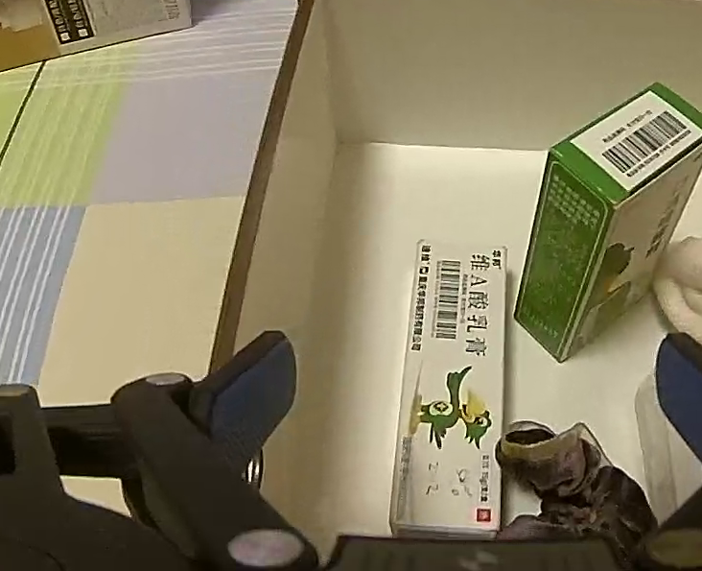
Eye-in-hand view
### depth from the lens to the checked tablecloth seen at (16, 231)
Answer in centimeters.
36.3 cm

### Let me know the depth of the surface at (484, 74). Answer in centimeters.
32.3 cm

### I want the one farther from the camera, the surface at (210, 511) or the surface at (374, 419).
the surface at (374, 419)

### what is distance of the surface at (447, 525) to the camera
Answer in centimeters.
24.6 cm

